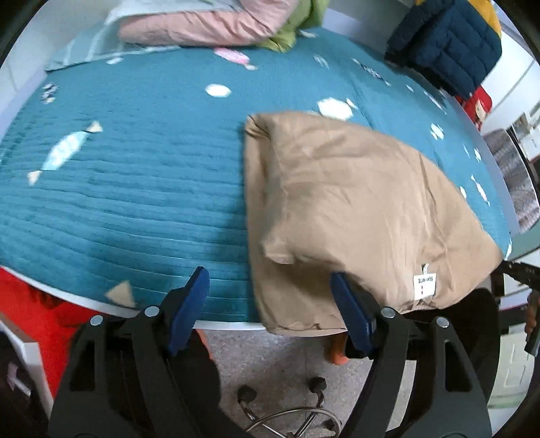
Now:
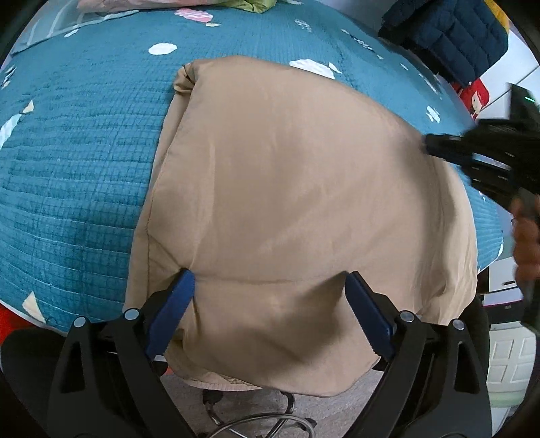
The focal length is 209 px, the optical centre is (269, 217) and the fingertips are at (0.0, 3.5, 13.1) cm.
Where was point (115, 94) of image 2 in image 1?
[190, 127]
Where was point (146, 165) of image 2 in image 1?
[237, 186]
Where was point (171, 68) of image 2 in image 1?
[234, 110]
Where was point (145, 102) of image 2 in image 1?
[221, 138]
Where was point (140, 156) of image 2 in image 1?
[229, 179]
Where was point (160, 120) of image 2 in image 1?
[239, 154]
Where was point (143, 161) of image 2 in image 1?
[233, 183]
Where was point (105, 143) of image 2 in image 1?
[195, 167]
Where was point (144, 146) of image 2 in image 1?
[231, 172]
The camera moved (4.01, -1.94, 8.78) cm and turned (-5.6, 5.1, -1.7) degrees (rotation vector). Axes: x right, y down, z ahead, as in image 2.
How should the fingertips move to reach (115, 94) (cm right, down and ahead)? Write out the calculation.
Same point in image 1: (190, 127)
Lens distortion: too large to triangulate
Depth ~ 14.9 cm
Right of the camera ~ -16.7 cm
Down from the camera ~ -13.4 cm
From the fingertips = (right, down, depth) - fingertips = (-16.7, -13.4, 14.9) - (0.0, 3.5, 13.1) = (-16.7, -16.9, 1.8) cm
Is that point where the fingertips would close? no
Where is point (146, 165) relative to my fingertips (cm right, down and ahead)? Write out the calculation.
Same point in image 1: (237, 186)
Lens distortion: too large to triangulate
Depth ~ 14.5 cm
Right of the camera ~ -10.0 cm
Down from the camera ~ -4.3 cm
From the fingertips = (right, down, depth) - fingertips = (-10.0, -4.3, 14.5) - (0.0, 3.5, 13.1) = (-10.0, -7.8, 1.4) cm
Is that point where the fingertips would close? no
